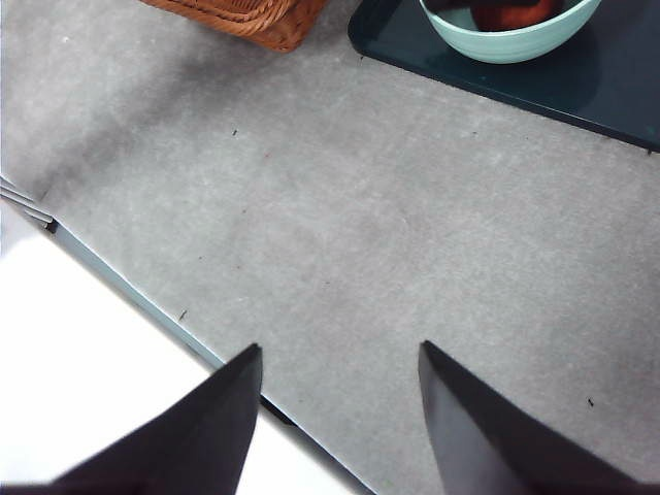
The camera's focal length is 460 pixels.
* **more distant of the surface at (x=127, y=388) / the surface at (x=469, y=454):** The surface at (x=127, y=388).
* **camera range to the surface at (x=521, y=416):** 8.4 centimetres.
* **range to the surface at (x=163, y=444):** 7.6 centimetres.
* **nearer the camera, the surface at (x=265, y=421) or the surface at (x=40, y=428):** The surface at (x=265, y=421).
